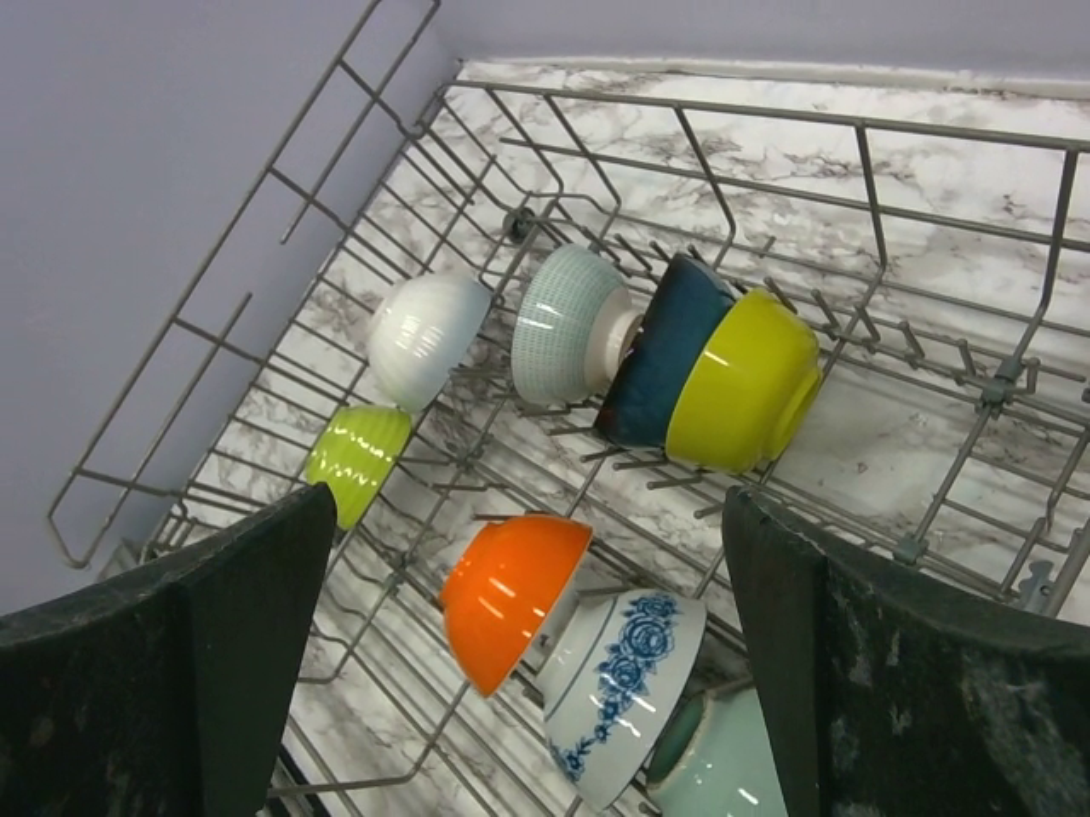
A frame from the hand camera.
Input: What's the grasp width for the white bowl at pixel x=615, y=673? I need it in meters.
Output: It's about 0.066 meters across.
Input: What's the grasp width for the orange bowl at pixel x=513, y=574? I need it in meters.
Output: It's about 0.096 meters across.
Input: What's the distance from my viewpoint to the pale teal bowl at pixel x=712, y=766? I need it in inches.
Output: 10.8 inches, roughly.
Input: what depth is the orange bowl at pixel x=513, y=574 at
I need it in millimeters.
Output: Close to 364 millimeters.
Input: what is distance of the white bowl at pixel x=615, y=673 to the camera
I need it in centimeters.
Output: The depth is 30.8 centimeters.
